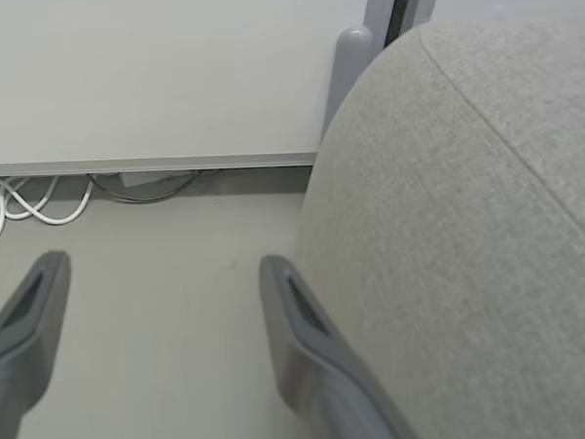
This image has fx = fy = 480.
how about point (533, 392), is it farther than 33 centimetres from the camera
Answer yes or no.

No

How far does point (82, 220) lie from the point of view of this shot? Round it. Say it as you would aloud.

Sixty-four centimetres

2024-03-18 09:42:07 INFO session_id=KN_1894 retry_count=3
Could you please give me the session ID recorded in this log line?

KN_1894

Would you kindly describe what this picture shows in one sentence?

Two grey gripper fingers are above a plain grey floor, with a rounded grey fabric-covered object on the right and a white panel and some cables at the back.

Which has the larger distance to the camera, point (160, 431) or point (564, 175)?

Point (160, 431)

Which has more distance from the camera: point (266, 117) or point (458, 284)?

Point (266, 117)

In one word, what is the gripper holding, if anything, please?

Nothing

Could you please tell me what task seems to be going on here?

Unclear; no obvious task

